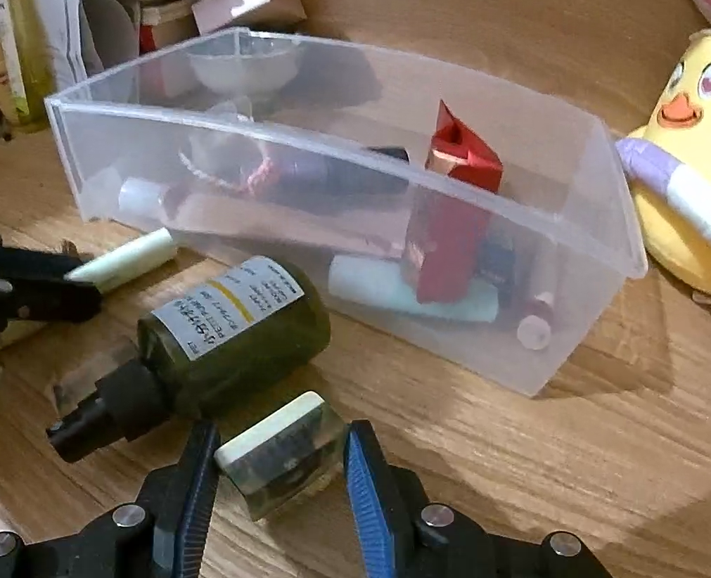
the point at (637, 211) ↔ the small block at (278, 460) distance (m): 0.256
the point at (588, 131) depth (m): 0.222
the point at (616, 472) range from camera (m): 0.139
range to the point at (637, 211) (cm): 23.1
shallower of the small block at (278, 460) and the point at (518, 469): small block at (278, 460)
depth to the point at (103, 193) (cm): 19.9
